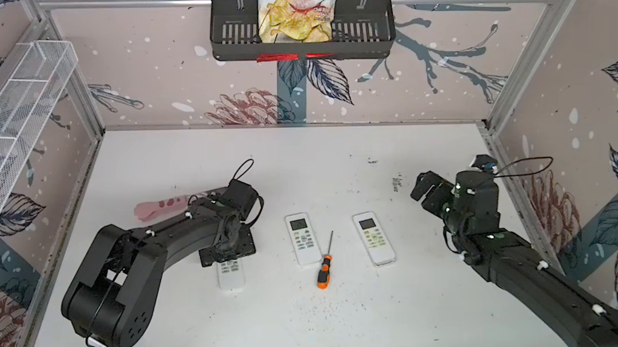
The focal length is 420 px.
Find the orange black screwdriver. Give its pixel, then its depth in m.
(323, 275), 0.916 m
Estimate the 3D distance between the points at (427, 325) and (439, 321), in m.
0.032
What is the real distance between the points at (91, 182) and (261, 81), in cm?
54.2
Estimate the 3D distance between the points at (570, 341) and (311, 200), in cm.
64.3
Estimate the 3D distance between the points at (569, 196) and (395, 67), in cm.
52.0
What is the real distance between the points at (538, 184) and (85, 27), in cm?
121.4
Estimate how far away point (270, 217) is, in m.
1.015
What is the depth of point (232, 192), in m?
0.792
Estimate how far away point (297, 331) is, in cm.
86.3
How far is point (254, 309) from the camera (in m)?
0.885
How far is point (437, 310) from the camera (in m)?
0.888
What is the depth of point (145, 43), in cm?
107.1
